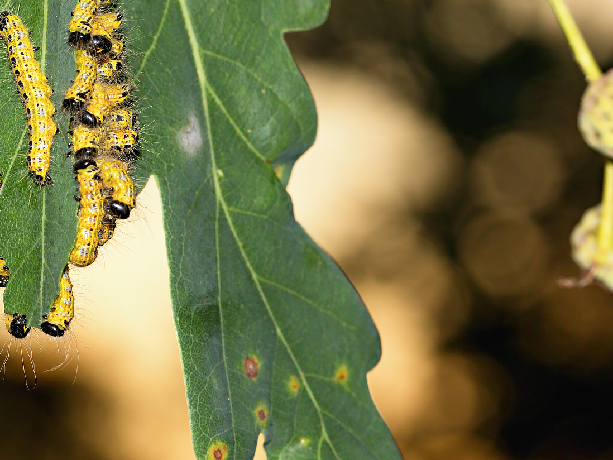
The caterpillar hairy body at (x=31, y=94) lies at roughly 0.18m from the camera.
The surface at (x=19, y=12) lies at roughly 0.18m from the camera.
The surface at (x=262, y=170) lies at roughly 0.24m from the camera.
